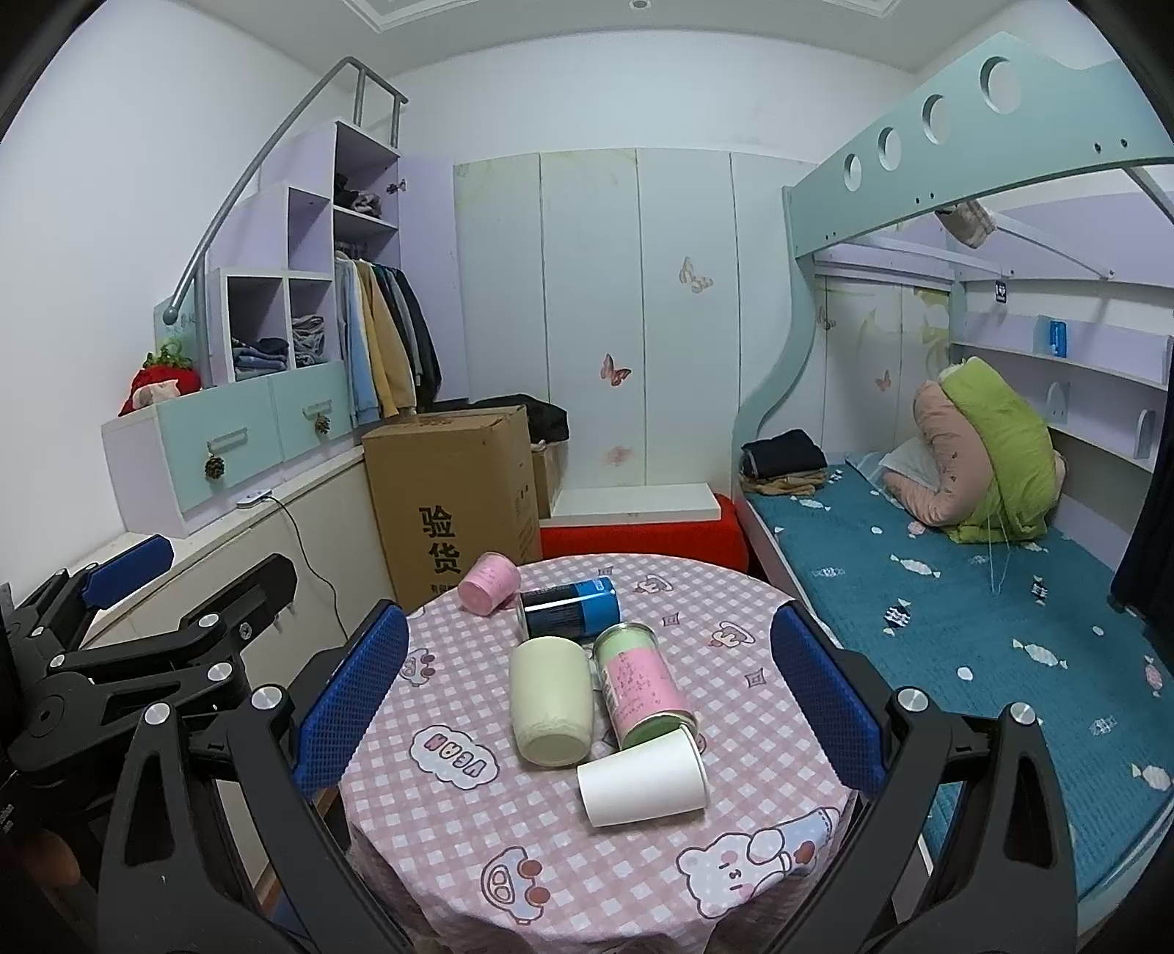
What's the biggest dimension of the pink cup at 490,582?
0.089 m
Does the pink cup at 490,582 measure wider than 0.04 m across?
yes
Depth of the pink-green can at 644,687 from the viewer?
0.345 m
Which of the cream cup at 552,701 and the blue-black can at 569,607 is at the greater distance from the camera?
the blue-black can
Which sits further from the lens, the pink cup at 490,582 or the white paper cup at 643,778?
the pink cup
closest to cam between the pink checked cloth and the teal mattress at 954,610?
the pink checked cloth
